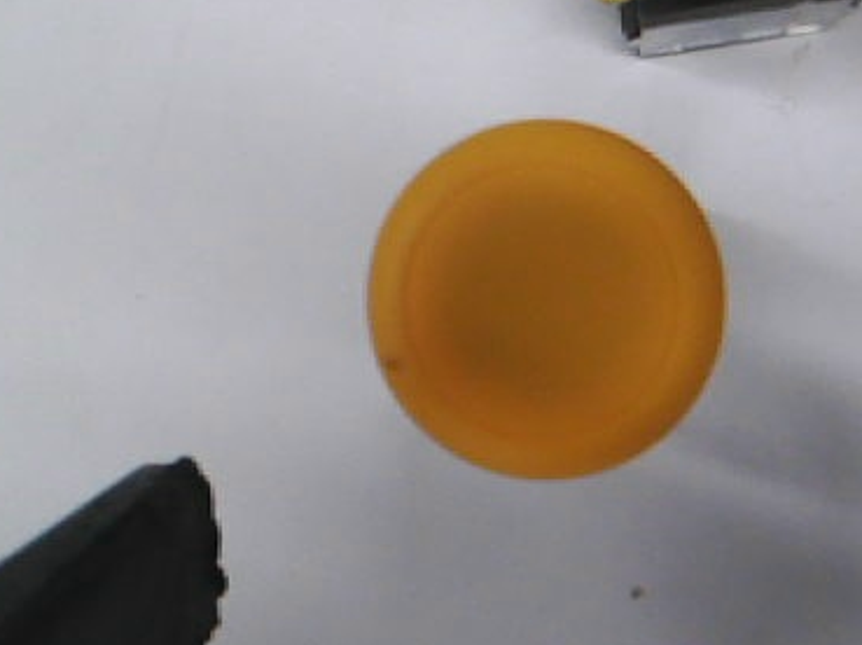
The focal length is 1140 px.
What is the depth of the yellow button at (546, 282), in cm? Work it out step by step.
True size ≈ 3.7 cm
Edge pixels: (546, 120), (546, 475)
Apparent size = 475 − 120 = 355 px
Distance = focal length × true size ÷ apparent size = 1140 × 3.7 ÷ 355 = 11.9 cm
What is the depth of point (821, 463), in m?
0.192
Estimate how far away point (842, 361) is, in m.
0.192
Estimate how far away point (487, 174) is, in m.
0.120
